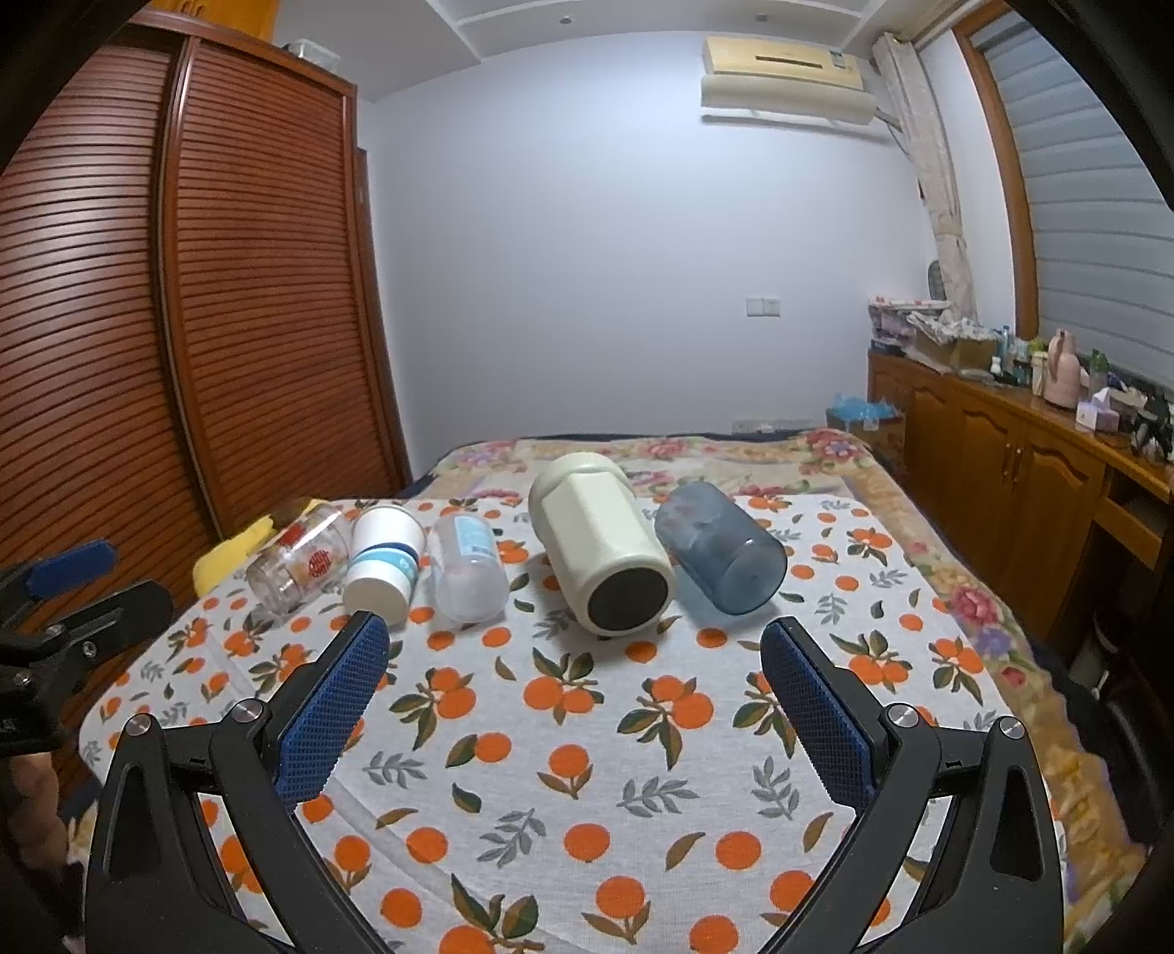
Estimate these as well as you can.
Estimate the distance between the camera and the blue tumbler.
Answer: 28.4cm
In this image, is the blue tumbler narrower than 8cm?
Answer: Yes
